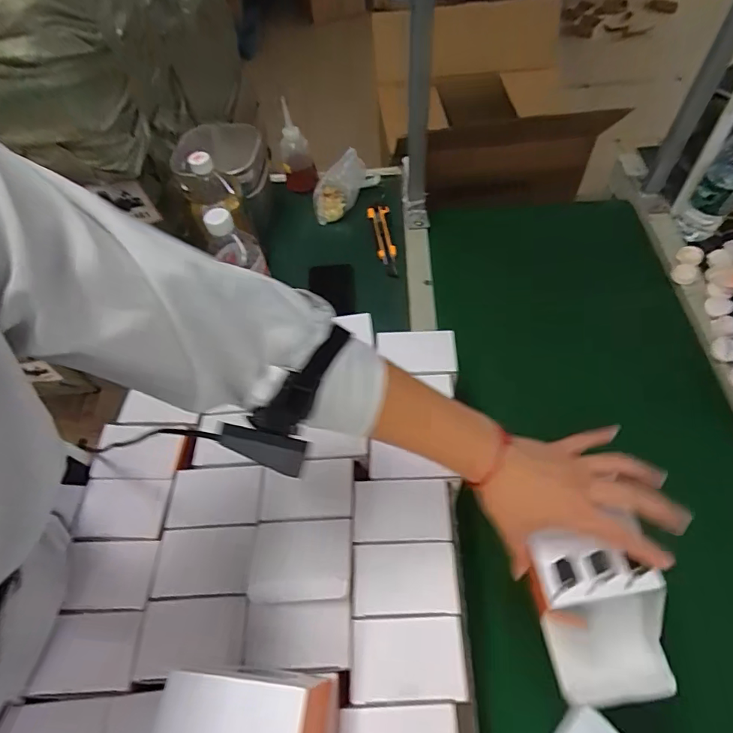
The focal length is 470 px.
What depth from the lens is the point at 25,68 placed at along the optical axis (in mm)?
594

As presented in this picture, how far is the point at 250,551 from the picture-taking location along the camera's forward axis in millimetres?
486

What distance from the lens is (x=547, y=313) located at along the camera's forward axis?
1005 mm

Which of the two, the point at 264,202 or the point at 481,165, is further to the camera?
the point at 481,165

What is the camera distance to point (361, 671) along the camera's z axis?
16.82 inches

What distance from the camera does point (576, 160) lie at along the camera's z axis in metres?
1.149

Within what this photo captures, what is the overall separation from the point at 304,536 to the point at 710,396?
82.6 cm

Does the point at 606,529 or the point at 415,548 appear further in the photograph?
the point at 415,548

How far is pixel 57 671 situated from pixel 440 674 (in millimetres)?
346

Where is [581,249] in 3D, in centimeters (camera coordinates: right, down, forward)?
(41.4, -22.7, 87.6)

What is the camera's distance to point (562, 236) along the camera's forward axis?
0.875 m

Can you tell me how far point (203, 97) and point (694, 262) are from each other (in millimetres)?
1053

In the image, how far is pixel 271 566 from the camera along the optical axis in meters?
0.471

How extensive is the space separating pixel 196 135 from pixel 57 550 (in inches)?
28.22

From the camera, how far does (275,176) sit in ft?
3.082

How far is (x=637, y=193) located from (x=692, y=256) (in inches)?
7.73

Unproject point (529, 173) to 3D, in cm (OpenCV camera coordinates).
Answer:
(43.1, -51.1, 119.5)

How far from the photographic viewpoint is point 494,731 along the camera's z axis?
0.487 meters

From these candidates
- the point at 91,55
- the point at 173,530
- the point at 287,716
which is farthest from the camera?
the point at 91,55

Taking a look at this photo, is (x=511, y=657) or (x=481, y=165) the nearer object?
(x=511, y=657)

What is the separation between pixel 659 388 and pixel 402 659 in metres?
0.788

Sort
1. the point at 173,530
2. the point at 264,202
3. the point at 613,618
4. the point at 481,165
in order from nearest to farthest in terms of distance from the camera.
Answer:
the point at 613,618 < the point at 173,530 < the point at 264,202 < the point at 481,165

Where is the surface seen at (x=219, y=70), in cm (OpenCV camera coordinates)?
(-31.7, -64.2, 99.2)
